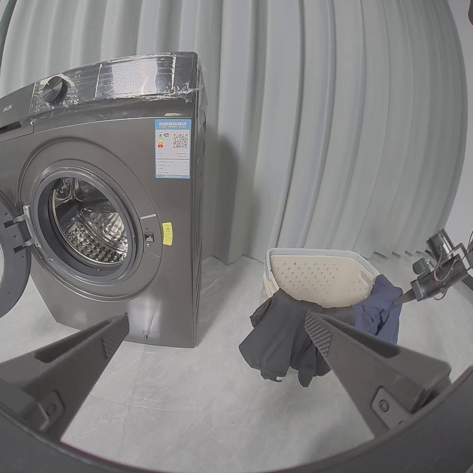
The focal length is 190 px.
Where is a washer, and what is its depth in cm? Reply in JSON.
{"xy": [104, 235], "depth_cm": 71.0}
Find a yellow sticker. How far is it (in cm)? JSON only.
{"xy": [167, 233], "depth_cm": 40.6}
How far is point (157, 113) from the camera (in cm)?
30.7
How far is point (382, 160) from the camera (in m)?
0.87
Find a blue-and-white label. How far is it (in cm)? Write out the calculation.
Location: (174, 148)
Edges: (173, 119), (173, 178)
Apparent size = 178 − 119 = 59 px
Physical size ≈ 11.0 cm
Distance from the camera = focal length × physical size ÷ apparent size = 190 × 11.0 ÷ 59 = 35.4 cm
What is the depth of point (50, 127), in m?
0.31
